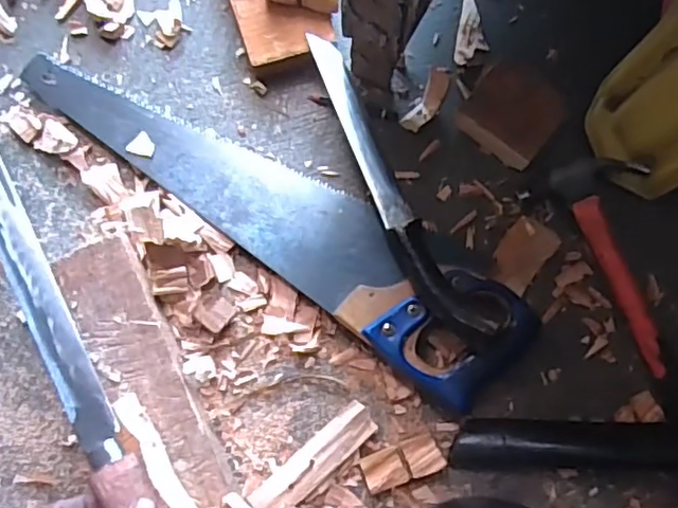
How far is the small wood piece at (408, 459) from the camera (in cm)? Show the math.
Endpoints: (363, 478), (440, 448)
True size ≈ 6.6 cm
Size in pixels = √((440 - 363)² + (478 - 448)²) = 83 px
Focal length ≈ 630 px
Depth = focal length · true size / size in pixels = 630 · 6.6 / 83 = 50.1 cm
